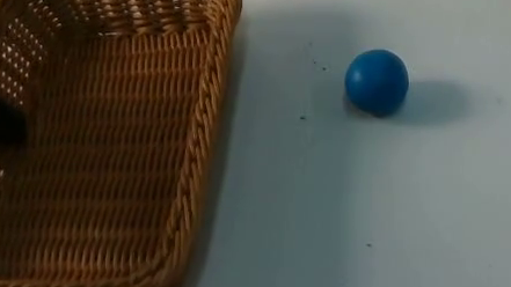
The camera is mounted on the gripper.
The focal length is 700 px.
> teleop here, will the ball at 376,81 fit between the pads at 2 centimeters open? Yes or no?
no
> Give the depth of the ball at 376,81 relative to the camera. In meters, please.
0.468 meters, roughly.
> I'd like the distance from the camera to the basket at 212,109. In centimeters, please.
Depth: 46.7 centimeters.
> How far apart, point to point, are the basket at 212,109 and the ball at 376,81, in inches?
Roughly 4.3 inches in a straight line.
